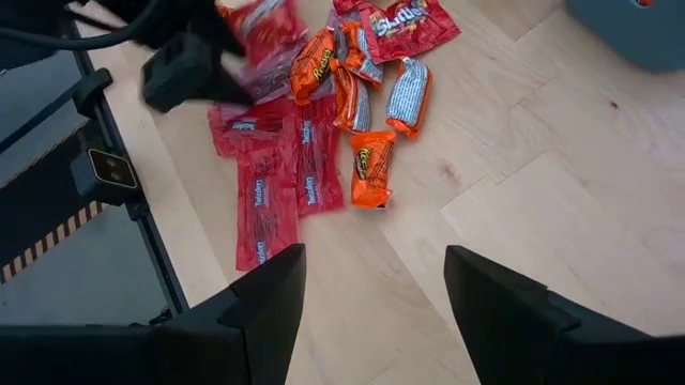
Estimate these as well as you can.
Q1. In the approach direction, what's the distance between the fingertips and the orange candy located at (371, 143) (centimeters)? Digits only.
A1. 19.1

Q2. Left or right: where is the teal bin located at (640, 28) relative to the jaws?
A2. right

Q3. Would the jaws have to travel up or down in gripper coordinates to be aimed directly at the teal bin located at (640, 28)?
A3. up

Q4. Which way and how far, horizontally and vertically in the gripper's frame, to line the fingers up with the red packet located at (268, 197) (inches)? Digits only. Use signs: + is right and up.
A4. [-3.1, -2.3]

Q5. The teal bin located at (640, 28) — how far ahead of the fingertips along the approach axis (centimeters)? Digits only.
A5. 15.6

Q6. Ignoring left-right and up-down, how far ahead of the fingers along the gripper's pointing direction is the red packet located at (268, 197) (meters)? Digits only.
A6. 0.196

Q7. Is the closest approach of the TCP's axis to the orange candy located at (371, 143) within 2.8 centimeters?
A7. yes

